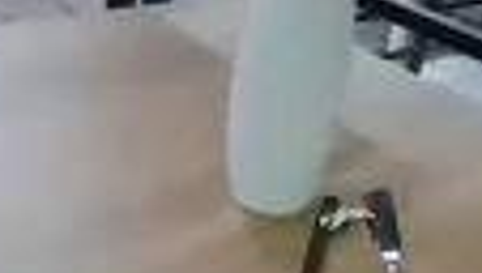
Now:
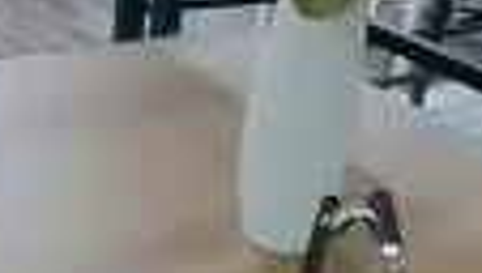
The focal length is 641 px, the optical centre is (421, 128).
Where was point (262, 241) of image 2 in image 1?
[250, 203]
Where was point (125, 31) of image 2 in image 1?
[116, 1]
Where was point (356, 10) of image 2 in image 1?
out of view
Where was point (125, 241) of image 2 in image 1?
[114, 202]
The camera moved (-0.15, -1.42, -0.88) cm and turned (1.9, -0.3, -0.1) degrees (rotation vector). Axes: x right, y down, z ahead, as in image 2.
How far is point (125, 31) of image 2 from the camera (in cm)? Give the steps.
In image 1: (116, 1)
Lens distortion: too large to triangulate
Depth by eye ≈ 136.3 cm
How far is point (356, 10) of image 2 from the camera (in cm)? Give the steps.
In image 1: out of view, so can't triangulate
Depth by eye ≈ 39.1 cm
